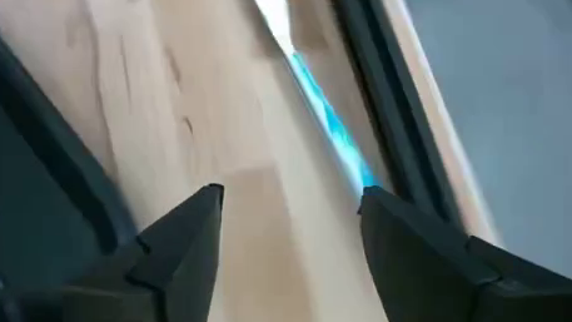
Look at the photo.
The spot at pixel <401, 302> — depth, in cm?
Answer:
8.6 centimetres, roughly.
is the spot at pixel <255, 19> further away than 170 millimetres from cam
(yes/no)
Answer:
yes
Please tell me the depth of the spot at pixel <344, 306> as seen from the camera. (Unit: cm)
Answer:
19.5 centimetres, roughly.
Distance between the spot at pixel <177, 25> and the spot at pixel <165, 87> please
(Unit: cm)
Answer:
It comes to 3.6 centimetres.
